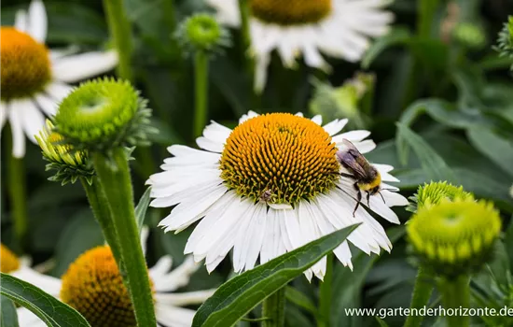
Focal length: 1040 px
Let me know the length of the white daisy-like flower near (270, 191). Answer in metres. Answer: Approx. 0.081 meters
From this photo, how wide is the spiky cone florets near (103, 116)? Answer in metres. Answer: Approx. 0.026 meters
longest dimension the small insect on flower near (359, 172)
Answer in metres. Answer: Approx. 0.022 meters
Give me the width of the small insect on flower near (359, 172), please. Answer in metres. Answer: Approx. 0.010 meters
